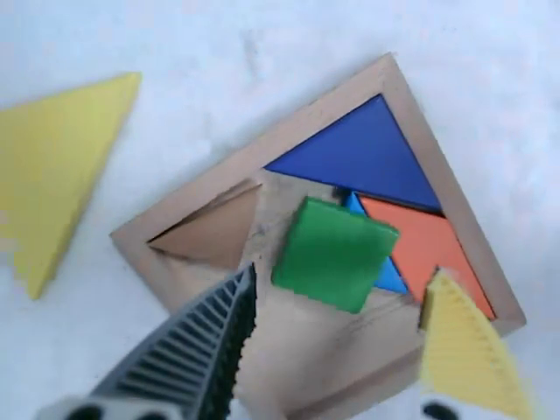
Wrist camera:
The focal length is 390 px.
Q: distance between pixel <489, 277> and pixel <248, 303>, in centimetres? 10.1
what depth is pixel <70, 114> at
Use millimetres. 136
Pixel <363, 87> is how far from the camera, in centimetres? 13.6
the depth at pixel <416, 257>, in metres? 0.152
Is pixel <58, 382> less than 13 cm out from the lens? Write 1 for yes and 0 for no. 0
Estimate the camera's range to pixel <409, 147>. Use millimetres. 141
